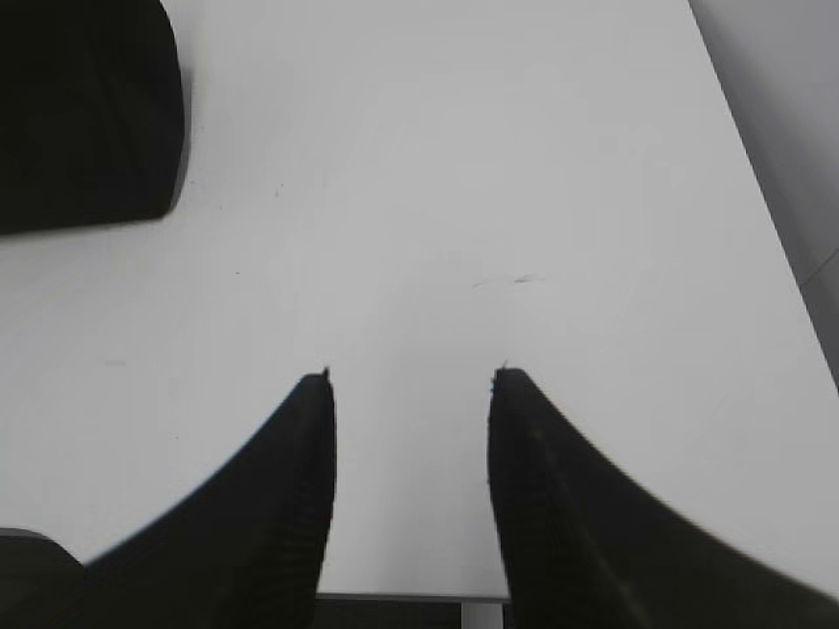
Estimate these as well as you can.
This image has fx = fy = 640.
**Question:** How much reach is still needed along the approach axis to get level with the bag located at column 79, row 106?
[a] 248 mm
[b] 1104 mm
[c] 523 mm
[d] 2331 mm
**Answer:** a

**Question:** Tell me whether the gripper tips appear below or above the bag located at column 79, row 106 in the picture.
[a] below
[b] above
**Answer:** a

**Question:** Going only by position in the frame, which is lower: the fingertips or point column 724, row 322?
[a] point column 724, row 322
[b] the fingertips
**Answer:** b

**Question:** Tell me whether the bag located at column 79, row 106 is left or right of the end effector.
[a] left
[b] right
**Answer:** a

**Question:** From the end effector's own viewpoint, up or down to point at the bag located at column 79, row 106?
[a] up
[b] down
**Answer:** a

